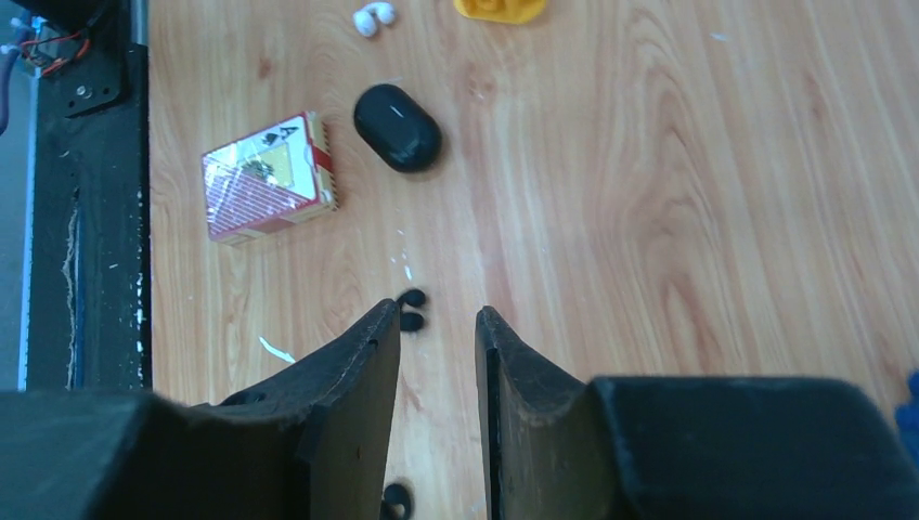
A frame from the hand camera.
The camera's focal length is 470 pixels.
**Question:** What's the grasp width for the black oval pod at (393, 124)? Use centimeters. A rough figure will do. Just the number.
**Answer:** 4

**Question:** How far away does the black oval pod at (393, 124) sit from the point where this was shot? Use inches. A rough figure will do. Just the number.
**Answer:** 11

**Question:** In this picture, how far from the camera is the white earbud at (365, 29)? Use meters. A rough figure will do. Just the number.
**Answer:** 0.31

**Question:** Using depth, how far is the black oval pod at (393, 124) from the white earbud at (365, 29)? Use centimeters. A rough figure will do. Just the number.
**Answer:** 9

